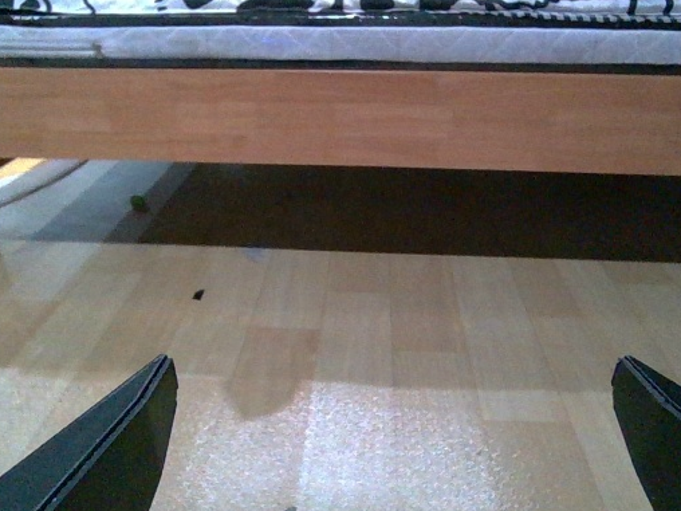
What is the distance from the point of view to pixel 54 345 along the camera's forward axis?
0.94 m

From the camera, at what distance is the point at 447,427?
2.525ft

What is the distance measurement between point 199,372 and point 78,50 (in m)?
0.60

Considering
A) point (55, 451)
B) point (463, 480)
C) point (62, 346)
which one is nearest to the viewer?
point (55, 451)

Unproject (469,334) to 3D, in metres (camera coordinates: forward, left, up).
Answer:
(0.944, -0.230, -0.140)

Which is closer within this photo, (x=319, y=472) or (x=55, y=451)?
(x=55, y=451)

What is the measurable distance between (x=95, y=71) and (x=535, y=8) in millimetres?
760

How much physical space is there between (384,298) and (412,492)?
424 mm

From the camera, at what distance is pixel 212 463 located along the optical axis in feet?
2.36

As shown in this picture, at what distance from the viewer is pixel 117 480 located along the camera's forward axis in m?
0.08

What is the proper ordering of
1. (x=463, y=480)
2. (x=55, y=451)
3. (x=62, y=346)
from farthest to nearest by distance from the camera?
(x=62, y=346) > (x=463, y=480) > (x=55, y=451)

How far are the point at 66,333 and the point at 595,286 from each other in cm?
101.3

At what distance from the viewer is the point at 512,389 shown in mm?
831

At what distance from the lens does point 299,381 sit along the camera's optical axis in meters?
0.85

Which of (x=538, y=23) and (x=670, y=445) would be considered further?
(x=538, y=23)

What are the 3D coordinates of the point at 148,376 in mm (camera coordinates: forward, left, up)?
(92, 33, -21)

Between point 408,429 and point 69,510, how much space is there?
0.74m

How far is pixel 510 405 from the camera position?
803mm

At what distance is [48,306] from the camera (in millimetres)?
1029

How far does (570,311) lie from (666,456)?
98.7 cm

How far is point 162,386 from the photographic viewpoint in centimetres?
9.5

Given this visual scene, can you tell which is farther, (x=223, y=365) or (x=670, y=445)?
(x=223, y=365)

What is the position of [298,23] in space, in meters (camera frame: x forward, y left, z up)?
(0.893, 0.071, 0.389)
